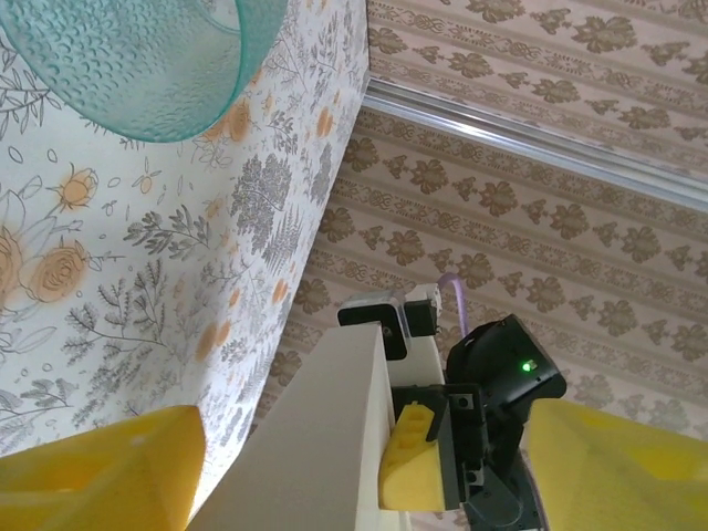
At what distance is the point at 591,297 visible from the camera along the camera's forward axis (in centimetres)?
77.7

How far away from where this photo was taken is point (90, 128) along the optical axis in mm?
181

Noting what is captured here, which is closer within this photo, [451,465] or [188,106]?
[188,106]

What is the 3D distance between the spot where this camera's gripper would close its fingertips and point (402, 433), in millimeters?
144

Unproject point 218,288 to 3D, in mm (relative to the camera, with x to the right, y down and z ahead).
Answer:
(-125, 20, 386)

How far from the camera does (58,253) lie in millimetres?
186

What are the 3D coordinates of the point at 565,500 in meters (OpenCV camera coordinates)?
(0.037, 0.042, 0.076)

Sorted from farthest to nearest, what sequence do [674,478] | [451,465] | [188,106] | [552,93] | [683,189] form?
[683,189] → [552,93] → [451,465] → [188,106] → [674,478]

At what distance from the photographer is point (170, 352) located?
13.11 inches

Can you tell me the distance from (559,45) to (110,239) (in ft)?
1.872

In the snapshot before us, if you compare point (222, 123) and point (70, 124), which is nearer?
point (70, 124)

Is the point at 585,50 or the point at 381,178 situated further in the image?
the point at 381,178

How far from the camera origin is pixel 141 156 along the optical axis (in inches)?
8.63

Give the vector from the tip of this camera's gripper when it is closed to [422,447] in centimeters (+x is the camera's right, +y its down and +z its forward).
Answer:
(3.0, 5.5, 11.7)

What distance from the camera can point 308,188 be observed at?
1.930 ft

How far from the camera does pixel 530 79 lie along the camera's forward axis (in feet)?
2.080

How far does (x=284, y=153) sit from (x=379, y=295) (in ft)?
0.766

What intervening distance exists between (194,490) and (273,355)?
2.182 feet

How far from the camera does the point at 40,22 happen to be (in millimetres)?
139

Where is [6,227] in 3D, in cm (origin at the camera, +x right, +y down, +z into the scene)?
(-13.0, -1.4, 15.7)

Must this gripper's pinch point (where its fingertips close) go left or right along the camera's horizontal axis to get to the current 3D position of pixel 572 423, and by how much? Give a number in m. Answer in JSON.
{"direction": "right", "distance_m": 0.037}

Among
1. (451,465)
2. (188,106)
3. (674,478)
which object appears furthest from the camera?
(451,465)

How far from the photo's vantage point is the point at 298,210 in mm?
575

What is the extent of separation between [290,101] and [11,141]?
0.944 feet

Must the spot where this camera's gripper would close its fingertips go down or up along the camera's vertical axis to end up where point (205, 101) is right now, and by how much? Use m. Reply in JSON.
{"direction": "up", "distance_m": 0.092}

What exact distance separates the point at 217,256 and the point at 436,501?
251 millimetres

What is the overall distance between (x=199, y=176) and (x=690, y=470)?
28.6cm
